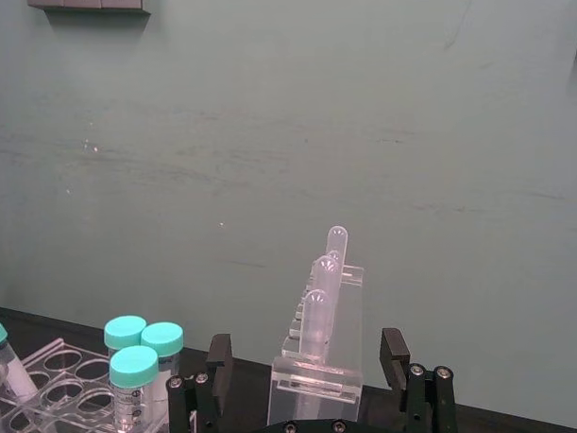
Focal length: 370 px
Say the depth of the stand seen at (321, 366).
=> 18.7 cm.
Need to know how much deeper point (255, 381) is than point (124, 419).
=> 16.7 cm.
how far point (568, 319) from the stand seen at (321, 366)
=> 76.5 cm.
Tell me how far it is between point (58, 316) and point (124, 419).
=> 89.6 cm.
